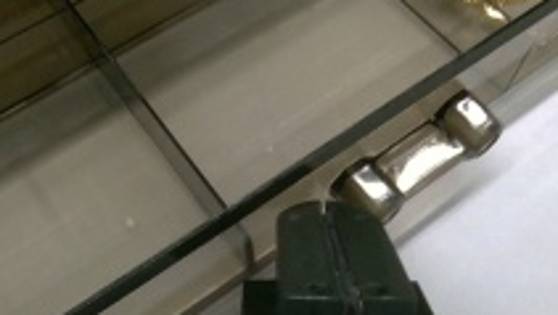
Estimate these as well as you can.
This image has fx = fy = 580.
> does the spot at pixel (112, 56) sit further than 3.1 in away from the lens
Yep
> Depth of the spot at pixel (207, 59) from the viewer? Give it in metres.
Roughly 0.146 m
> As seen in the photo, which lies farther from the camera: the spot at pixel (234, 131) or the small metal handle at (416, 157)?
The spot at pixel (234, 131)
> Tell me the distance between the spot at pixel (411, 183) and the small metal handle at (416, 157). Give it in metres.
Roughly 0.005 m
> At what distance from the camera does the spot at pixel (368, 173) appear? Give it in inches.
Roughly 4.2 in
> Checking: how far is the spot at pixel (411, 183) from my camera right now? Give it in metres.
Roughly 0.110 m
